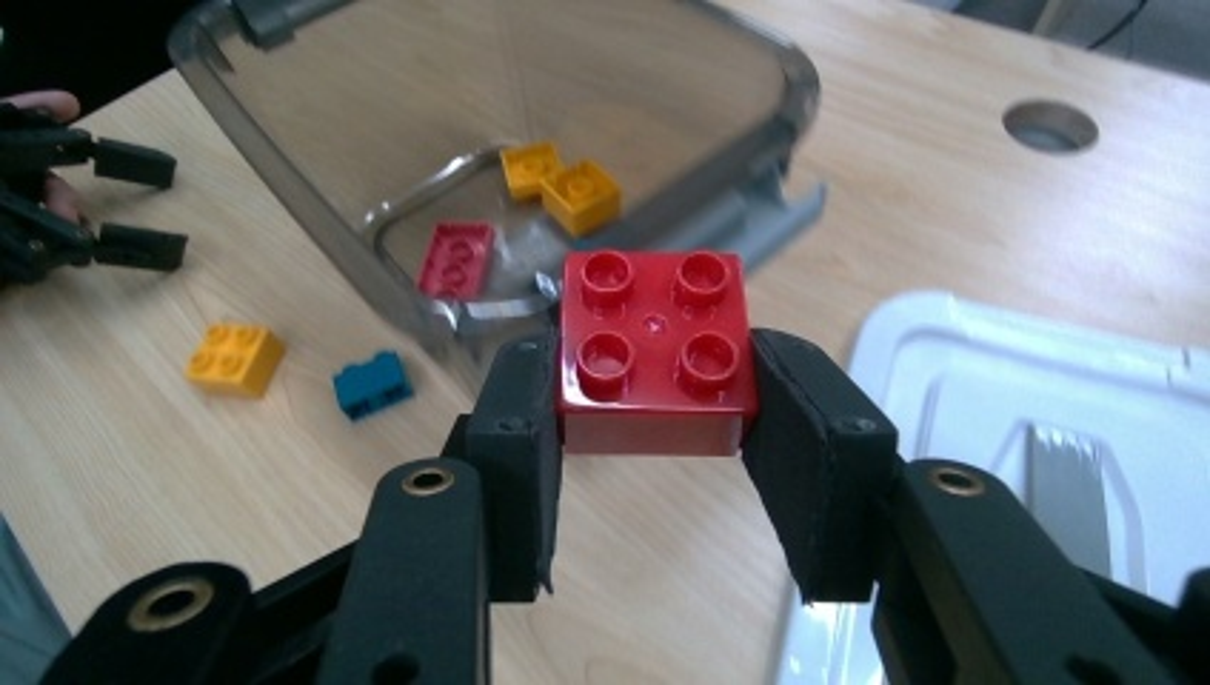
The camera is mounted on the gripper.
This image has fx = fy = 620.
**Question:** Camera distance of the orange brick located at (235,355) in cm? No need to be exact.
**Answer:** roughly 29 centimeters

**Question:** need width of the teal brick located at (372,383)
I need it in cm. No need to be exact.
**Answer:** roughly 3 centimeters

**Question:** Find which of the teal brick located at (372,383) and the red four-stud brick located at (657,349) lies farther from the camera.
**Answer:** the teal brick

